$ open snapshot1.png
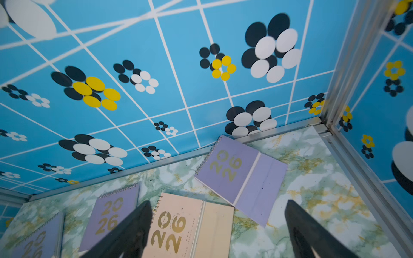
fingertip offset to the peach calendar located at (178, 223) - 9.2cm left / 27.5cm down / 15.8cm forward
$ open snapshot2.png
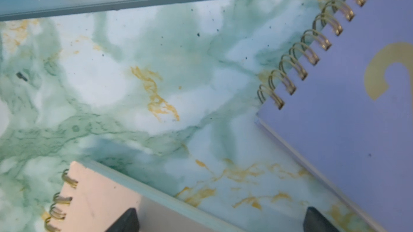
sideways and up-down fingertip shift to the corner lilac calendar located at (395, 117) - 7.6cm right / 4.6cm up
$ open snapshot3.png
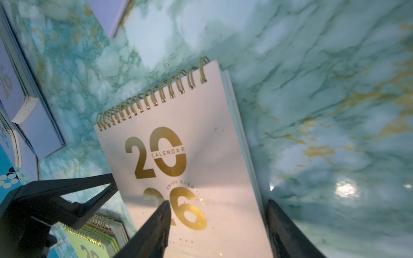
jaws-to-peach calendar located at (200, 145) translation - 1.0cm left / 3.5cm up / 1.8cm forward
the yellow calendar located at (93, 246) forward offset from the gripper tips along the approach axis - 4.4cm
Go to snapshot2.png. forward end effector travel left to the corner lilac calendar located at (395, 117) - 1.2cm
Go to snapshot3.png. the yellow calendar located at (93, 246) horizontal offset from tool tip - 16.6cm left
